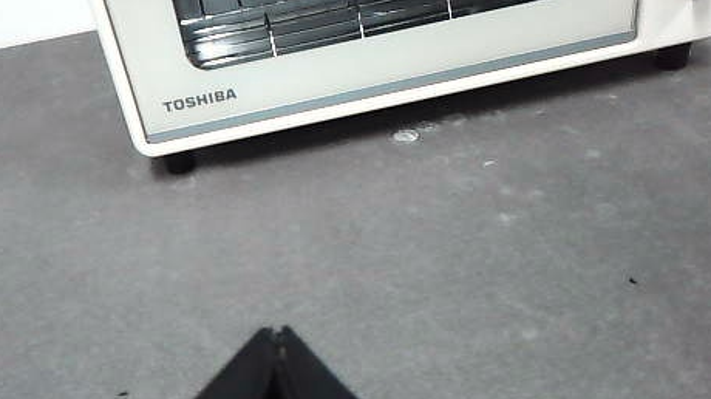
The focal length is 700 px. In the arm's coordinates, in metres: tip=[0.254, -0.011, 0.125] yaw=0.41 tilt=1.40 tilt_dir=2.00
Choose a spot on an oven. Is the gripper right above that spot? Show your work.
Oven: at (217, 22)
Going straight down, the gripper lands: below the picture
Gap right in the picture ≈ -0.031 m
Gap up in the picture ≈ 0.271 m
Picture right, in the arm's axes = (cos(yaw), sin(yaw)) = (cos(0.41), sin(0.41)) = (0.917, 0.399)
Picture up, in the arm's axes = (-sin(yaw), cos(yaw)) = (-0.399, 0.917)
Move = gap right × picture right + gap up × picture up = -0.031 × (0.917, 0.399) + 0.271 × (-0.399, 0.917) = (-0.137, 0.236) m
Target = tip + move = (0.254, -0.011) + (-0.137, 0.236) = (0.117, 0.225) m
Length of the move = √((-0.137)² + 0.236²) = 0.273 m
Lined up (within 0.02 m)? 0.273 ≥ 0.02, so no
